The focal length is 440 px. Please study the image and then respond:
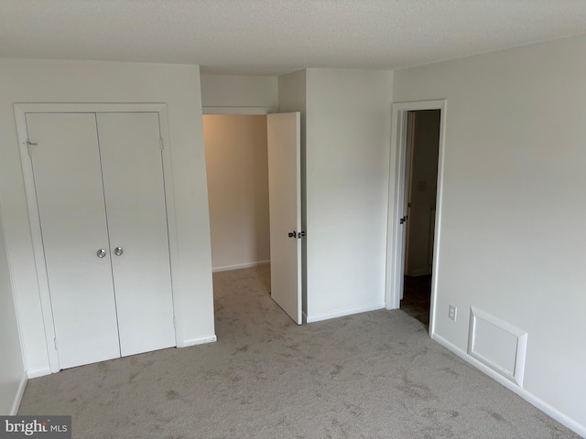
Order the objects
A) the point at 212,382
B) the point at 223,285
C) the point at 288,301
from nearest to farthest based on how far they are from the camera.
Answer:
the point at 212,382 < the point at 288,301 < the point at 223,285

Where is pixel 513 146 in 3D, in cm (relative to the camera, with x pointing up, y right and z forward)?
(48, 145, 289)

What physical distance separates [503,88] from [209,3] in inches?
83.5

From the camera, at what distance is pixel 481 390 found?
121 inches

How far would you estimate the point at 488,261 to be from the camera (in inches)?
125

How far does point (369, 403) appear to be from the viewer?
294 cm

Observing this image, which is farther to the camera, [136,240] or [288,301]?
[288,301]

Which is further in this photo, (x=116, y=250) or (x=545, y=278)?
(x=116, y=250)

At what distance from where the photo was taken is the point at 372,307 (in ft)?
14.6

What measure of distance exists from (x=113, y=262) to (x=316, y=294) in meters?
1.83

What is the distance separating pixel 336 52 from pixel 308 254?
1.85 metres

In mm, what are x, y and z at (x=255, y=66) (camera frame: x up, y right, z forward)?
(1230, -305, 3514)

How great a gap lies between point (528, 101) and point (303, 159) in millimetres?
1814

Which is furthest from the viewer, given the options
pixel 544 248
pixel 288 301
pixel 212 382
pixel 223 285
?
pixel 223 285

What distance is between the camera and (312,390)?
3.10 metres

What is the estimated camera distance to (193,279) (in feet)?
12.1

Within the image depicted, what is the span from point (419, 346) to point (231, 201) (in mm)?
2957

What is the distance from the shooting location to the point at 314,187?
3936 millimetres

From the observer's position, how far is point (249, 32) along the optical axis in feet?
7.27

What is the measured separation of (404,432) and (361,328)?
1.41 metres

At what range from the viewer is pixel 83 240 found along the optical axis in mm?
3318

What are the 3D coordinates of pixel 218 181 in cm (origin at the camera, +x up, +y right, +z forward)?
(47, -93, 546)

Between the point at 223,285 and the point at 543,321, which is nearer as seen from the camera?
the point at 543,321
